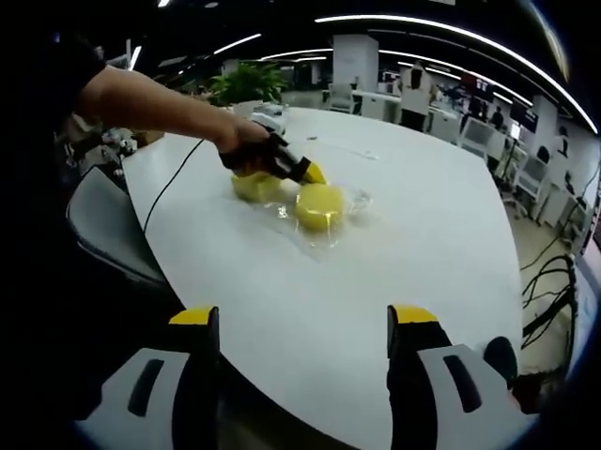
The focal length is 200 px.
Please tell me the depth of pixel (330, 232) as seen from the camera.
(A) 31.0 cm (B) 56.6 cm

A

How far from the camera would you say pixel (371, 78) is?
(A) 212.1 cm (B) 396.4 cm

B

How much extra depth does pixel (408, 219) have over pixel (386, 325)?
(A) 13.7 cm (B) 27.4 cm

A

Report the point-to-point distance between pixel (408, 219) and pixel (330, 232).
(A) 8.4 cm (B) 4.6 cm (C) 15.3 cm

C

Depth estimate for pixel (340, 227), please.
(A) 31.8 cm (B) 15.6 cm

A

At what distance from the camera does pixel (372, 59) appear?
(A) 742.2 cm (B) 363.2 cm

B

